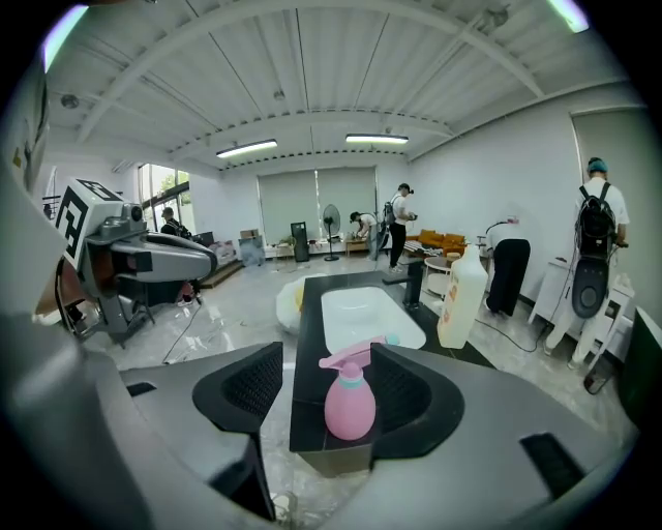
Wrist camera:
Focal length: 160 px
Question: From where this photo was taken, how far away is the spot at [301, 166]?
Answer: 3.81 m.

Question: Tell me the distance from the viewpoint to the spot at [454, 241].
Answer: 2.49 m.

Question: How far does the camera sit from the spot at [291, 193]?
Answer: 4.09 m.

Question: Tell me the distance between the spot at [454, 241] and the spot at [301, 166].
Answer: 4.08 m.

Question: In the actual world, the spot at [321, 261] is how far from the spot at [472, 239]?
Answer: 3.35 m.

